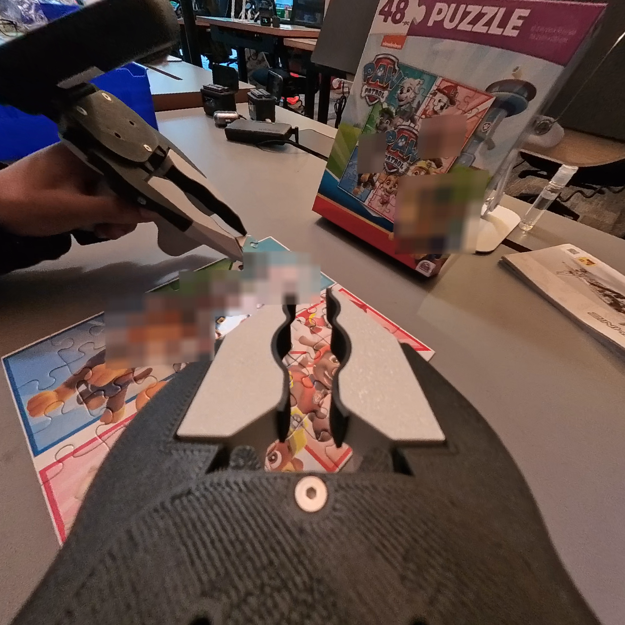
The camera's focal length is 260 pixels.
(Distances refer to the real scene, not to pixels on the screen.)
distance from the point at (45,161) to the point at (517,455) is roughly forty centimetres
Between the point at (45,161) and the point at (177,152), the one that lies farther from the camera is the point at (177,152).
The Euclidean distance from the point at (177,152) to the point at (540,49) measures thirty-one centimetres.
The distance between the camera and the point at (554,145) comes out to twenty-four centimetres.
The direct distance between the point at (519,181) and the point at (42,612) works out to three hundred thirty centimetres.
Along the camera's viewing axis, the point at (517,455) is eighteen centimetres out.
The camera's distance to the point at (519,181) is greater than its distance to the point at (42,612) by two hundred thirty-six centimetres.
